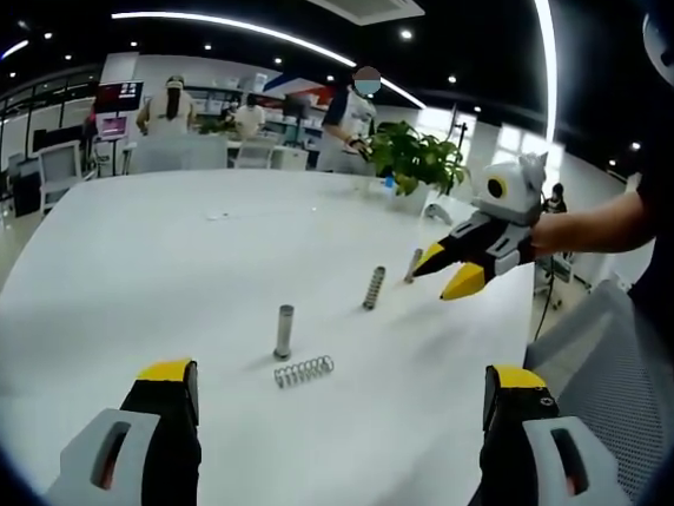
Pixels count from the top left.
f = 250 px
distance from the potted plant @ [417, 158] to the bare pin @ [284, 332] is roughly 78.3 centimeters
The camera is separated from the potted plant @ [417, 158] by 79.2 centimeters.
The distance from the camera to the bare pin @ [284, 332] is 19.7 centimeters.
Seen from the camera, the spot at [410, 315] lies at a depth of 31.3 centimeters.
Measured from the camera, the spot at [243, 176] is 91.2 centimeters away.
The camera sees the spot at [240, 156] at a depth of 267.9 centimeters.
Of the spot at [178, 245] and the spot at [464, 345], the camera is closer to the spot at [464, 345].
From the lens, the spot at [139, 188] is about 57.3 centimeters away.
